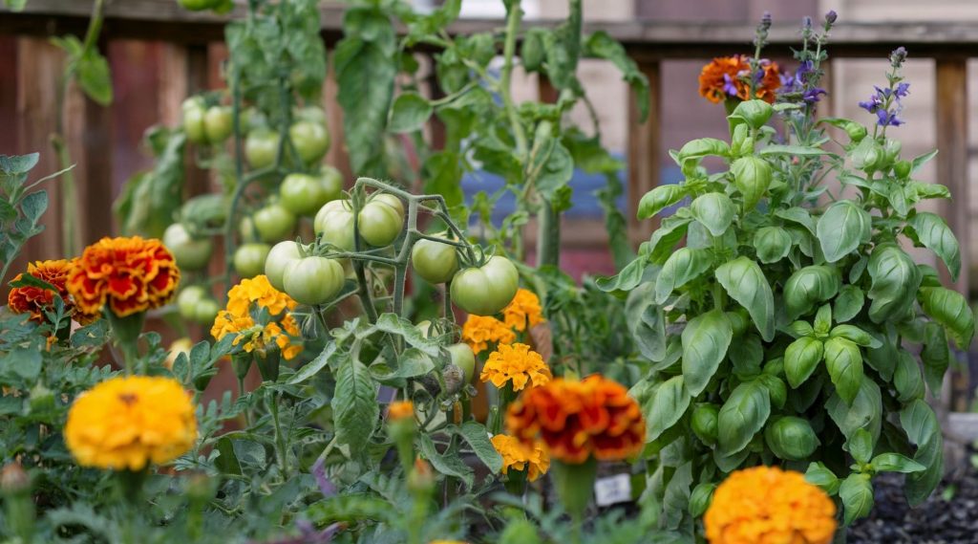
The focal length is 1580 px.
front-most of the green tomato @ (486,287), the yellow marigold flower @ (131,423) - The yellow marigold flower.
depth of the green leaf @ (354,405) - 100.9 centimeters.
camera range to the orange flower @ (579,420) - 77.9 centimeters.
